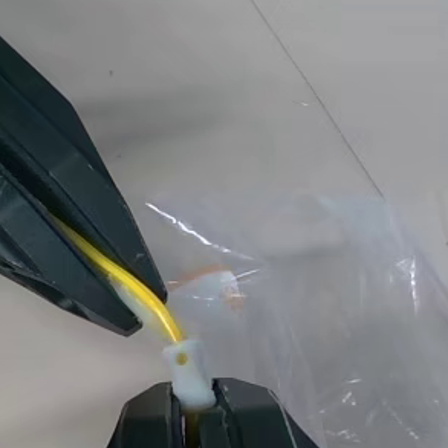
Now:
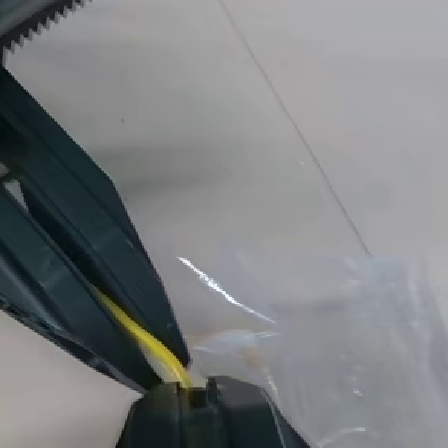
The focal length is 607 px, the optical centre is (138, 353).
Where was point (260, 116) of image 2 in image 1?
[258, 61]
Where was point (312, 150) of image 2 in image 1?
[315, 93]
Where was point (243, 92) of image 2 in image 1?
[239, 37]
